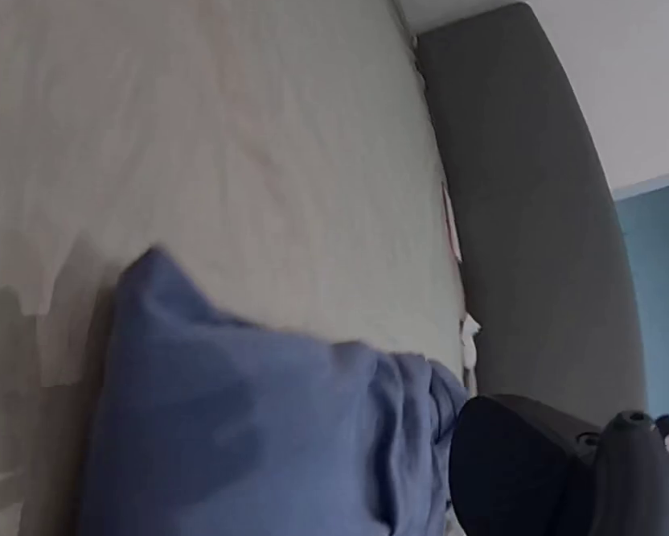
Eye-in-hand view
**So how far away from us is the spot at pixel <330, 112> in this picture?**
0.40 m

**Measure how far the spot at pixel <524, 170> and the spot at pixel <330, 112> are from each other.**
1.11 m

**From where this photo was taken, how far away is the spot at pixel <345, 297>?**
0.35 m

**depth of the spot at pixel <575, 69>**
1.39 m

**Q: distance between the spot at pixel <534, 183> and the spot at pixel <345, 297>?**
1.16 m

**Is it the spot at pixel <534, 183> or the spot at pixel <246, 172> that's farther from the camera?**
the spot at pixel <534, 183>

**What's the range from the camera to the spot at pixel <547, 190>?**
1.29 m

